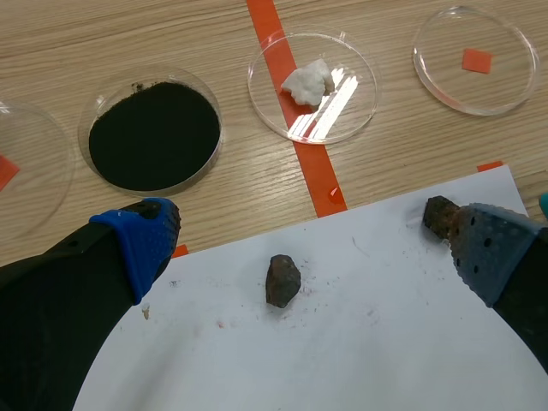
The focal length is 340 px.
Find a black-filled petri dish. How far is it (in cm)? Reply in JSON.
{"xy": [151, 128], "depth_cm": 21.9}
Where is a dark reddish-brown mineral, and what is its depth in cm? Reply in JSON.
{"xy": [282, 276], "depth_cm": 18.3}
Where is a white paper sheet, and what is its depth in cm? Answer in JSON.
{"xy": [383, 331], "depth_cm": 19.6}
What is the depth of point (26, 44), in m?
0.233
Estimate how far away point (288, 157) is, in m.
0.222
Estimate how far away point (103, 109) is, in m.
0.223
